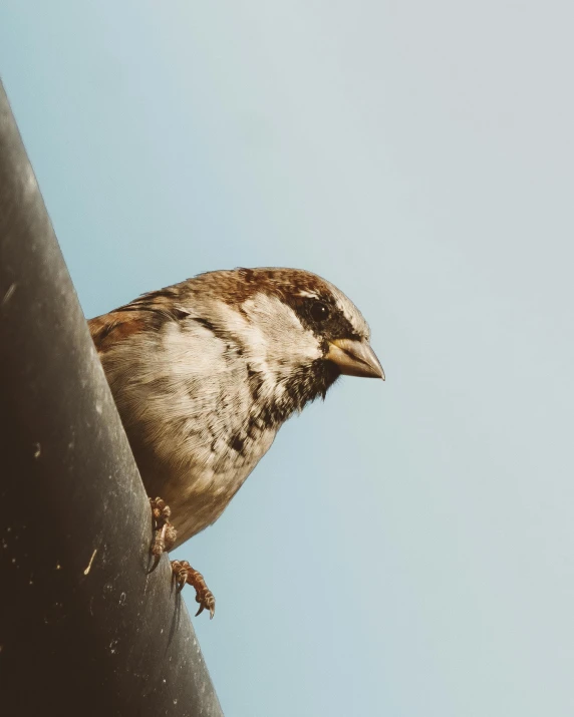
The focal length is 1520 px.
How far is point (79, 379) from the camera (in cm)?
22.6
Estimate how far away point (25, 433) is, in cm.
22.0
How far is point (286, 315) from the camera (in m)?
0.388
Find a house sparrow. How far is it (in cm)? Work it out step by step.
Position in the image: (221, 382)
Endpoints: (152, 551), (305, 271)
Apparent span = sqrt((305 - 152)^2 + (551 - 271)^2) = 319 px
Actual span ≈ 7.3 cm
Distance = focal length * actual span / apparent span = 1520 * 7.3 / 319 = 34.8 cm
